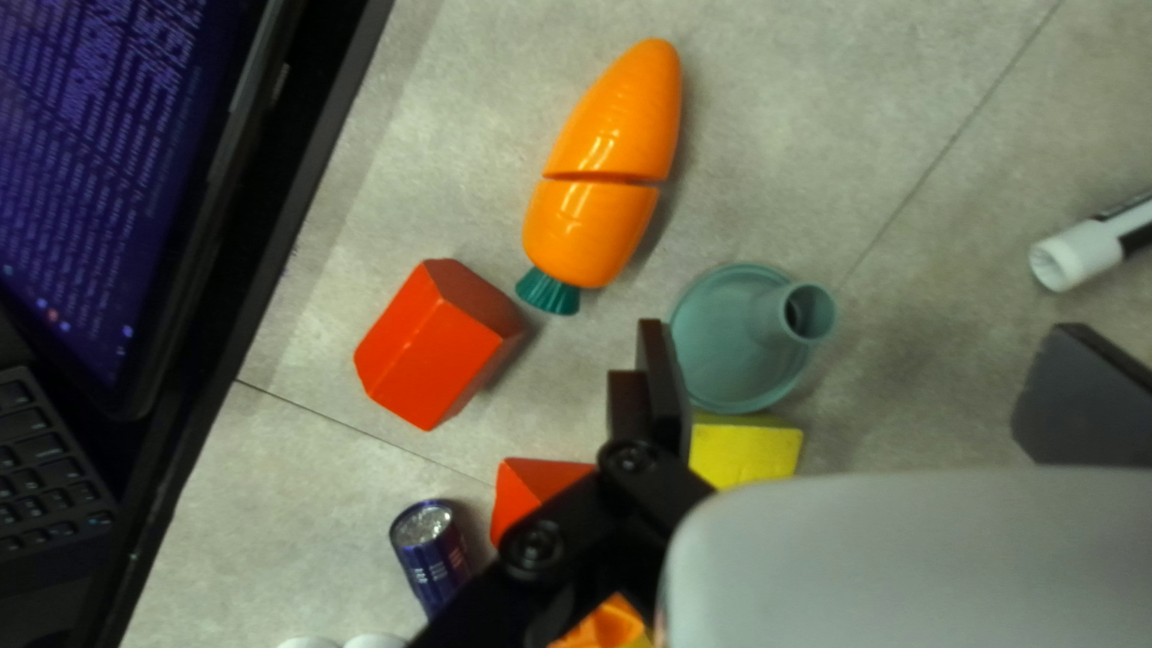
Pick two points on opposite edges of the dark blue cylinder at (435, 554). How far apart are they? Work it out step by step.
Real size ≈ 2.3 cm
Edges: (404, 569), (463, 542)
Apparent size = √((463 - 404)² + (569 - 542)²) = 65 px
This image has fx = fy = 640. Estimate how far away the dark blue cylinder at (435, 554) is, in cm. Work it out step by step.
Depth = focal length · real size / apparent size = 640 · 2.3 / 65 = 22.6 cm
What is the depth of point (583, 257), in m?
0.182
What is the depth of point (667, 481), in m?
0.101
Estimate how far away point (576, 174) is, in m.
0.176
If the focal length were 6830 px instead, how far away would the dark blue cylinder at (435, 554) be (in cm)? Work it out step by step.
Depth = focal length · real size / apparent size = 6830 · 2.3 / 65 = 241.7 cm
